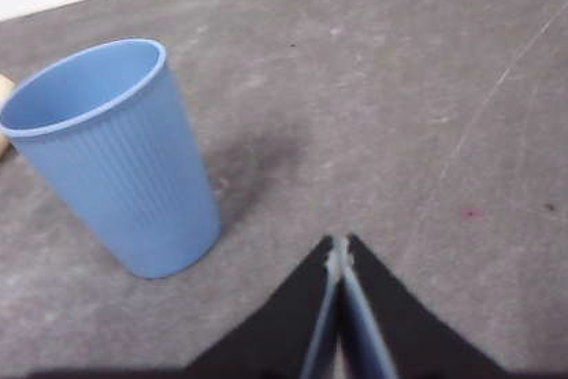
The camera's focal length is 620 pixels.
**Question:** Tell me whether the cup is left or right of the end effector.
**Answer:** Left

**Question:** If we only count the gripper's forward direction, how far is the cup from the fingertips? Spell it out.
**Answer:** Thirteen centimetres

